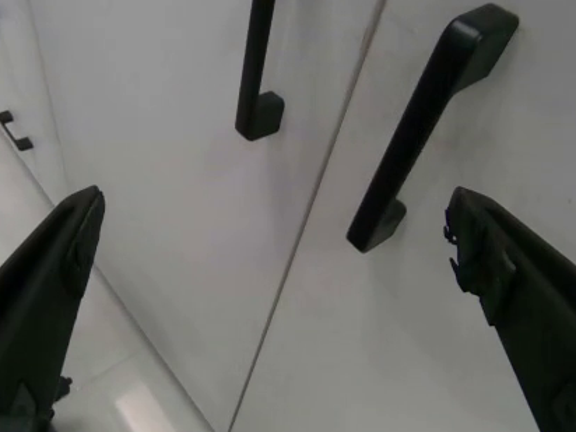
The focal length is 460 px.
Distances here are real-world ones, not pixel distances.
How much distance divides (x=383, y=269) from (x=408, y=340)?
0.035 metres

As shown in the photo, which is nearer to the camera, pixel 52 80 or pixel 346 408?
pixel 346 408

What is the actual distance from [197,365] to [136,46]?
0.349 metres

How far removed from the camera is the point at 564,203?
5.23 inches

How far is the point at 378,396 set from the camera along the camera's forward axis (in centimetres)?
24.4

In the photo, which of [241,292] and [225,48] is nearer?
[225,48]

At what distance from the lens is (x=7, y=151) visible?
93.1 cm

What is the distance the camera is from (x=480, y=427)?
194mm

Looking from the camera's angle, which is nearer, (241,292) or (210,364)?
(241,292)

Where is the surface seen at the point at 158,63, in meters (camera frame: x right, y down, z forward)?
(-0.085, -0.099, 0.291)

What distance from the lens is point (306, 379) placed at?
30.3cm

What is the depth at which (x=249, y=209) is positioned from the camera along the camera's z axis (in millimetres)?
273

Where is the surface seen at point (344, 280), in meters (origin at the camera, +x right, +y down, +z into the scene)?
(0.027, 0.031, 0.226)

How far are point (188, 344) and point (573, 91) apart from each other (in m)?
0.460

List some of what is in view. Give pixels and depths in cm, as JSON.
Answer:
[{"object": "black door handles", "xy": [425, 129], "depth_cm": 12.5}]

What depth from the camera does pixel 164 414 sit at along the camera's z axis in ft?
2.158

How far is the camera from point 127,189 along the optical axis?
456 mm

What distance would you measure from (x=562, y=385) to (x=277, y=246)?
19.3 cm
